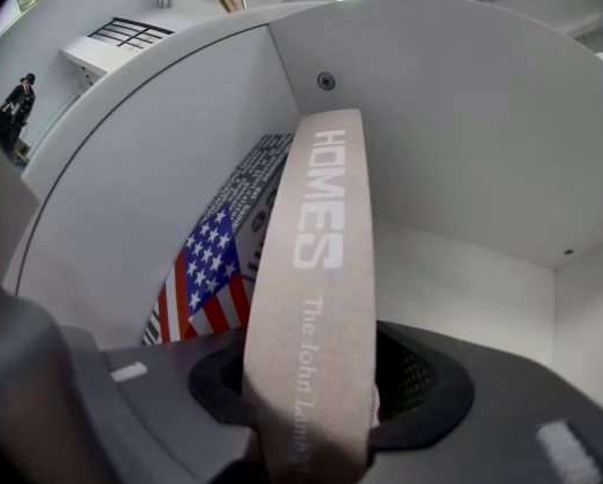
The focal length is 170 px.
What's the camera's distance to the flag-covered book at (204, 274)?
Answer: 7.7 cm
What's the camera's distance to the tan book at (319, 293)?
Answer: 5.1 cm
What's the camera's distance to the spot at pixel (175, 263)?
Answer: 8.9 cm
What's the camera's distance to the spot at pixel (424, 123)?
Answer: 9.4 cm
